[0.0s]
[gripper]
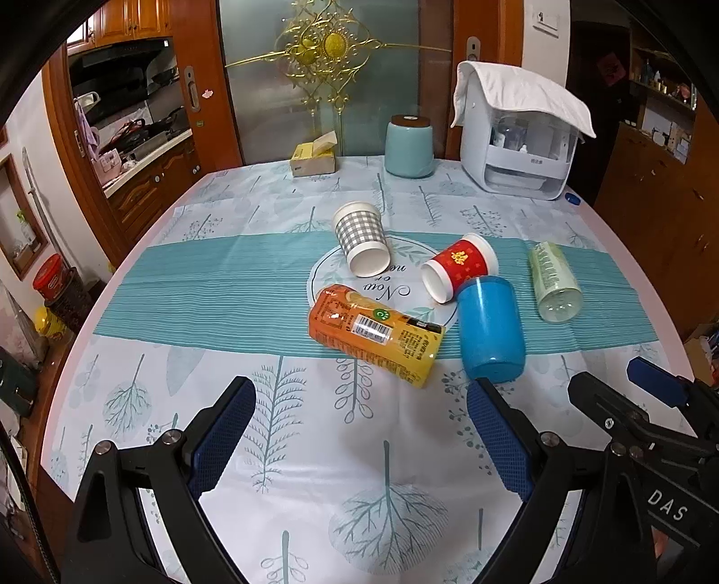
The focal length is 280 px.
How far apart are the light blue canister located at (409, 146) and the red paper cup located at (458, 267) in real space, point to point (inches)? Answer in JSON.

{"answer_in": 14.3}

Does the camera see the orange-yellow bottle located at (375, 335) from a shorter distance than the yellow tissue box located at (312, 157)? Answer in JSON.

{"answer": true}

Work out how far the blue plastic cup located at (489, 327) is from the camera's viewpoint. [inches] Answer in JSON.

{"answer_in": 9.6}

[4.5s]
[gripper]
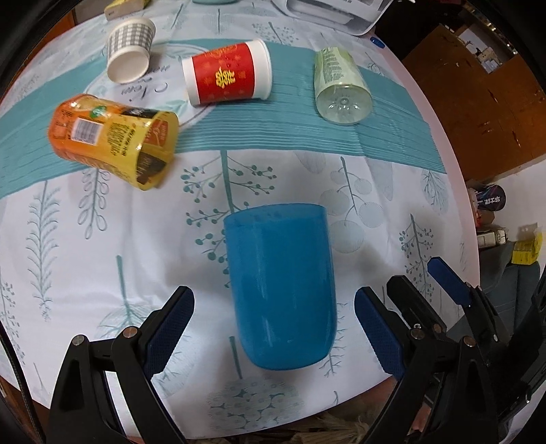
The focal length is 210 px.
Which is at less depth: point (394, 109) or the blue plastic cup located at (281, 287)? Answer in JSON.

{"answer": "blue plastic cup located at (281, 287)"}

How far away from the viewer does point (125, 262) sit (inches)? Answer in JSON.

{"answer_in": 5.4}

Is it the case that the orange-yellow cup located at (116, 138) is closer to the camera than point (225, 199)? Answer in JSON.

{"answer": true}

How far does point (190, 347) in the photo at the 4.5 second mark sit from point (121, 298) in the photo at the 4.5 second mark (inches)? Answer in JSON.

{"answer_in": 2.7}

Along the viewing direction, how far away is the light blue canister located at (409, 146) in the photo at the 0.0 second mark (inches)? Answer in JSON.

{"answer_in": 20.0}

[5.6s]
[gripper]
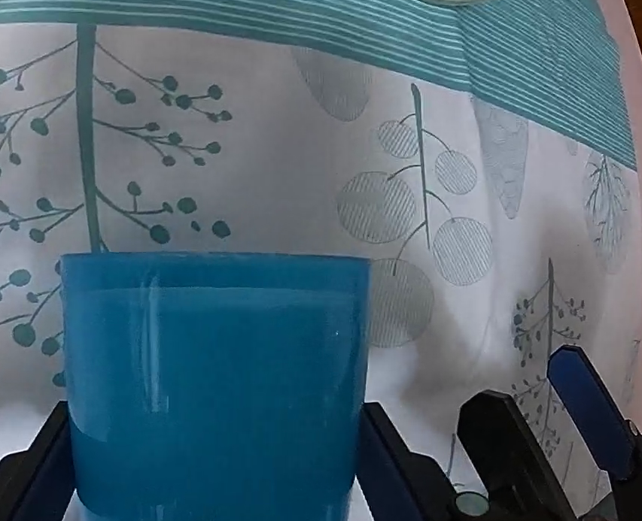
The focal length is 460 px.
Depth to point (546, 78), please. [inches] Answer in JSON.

{"answer_in": 9.7}

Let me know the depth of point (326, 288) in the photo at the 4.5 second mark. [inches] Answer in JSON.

{"answer_in": 4.4}

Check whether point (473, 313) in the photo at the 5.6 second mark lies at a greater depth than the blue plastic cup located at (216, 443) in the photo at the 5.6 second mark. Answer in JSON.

{"answer": true}

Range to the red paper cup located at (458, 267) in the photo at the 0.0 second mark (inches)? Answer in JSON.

{"answer_in": 11.6}

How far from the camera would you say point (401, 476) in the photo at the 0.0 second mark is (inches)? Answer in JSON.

{"answer_in": 8.1}

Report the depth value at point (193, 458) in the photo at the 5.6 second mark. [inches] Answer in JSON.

{"answer_in": 3.1}

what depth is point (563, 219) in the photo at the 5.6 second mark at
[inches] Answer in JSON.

{"answer_in": 9.6}

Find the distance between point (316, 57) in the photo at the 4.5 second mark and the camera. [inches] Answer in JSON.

{"answer_in": 8.3}

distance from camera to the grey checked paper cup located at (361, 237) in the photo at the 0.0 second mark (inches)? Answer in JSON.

{"answer_in": 13.0}

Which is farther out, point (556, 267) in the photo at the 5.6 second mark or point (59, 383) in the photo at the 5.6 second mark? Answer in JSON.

{"answer": "point (556, 267) in the photo at the 5.6 second mark"}

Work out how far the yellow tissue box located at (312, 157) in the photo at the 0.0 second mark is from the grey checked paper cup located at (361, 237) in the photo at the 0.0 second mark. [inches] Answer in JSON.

{"answer_in": 14.2}

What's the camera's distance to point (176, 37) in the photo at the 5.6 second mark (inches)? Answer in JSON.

{"answer_in": 5.1}

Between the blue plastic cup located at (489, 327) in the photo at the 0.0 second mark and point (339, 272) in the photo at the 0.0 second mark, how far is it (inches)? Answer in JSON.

{"answer_in": 8.2}

